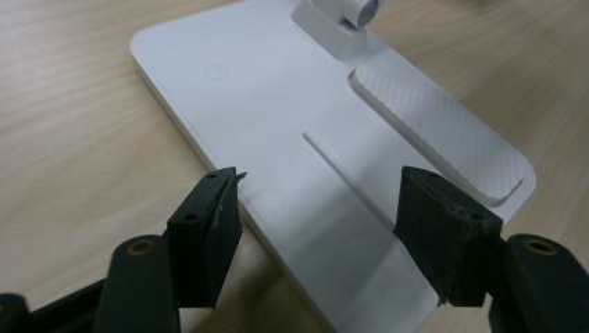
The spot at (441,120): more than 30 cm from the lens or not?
No.
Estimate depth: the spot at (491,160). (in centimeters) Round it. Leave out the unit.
13
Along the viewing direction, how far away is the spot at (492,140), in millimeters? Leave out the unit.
139
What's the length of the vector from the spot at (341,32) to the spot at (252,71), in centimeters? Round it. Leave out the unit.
5
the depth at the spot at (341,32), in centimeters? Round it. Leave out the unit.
15
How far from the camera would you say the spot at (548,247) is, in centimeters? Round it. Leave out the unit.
6
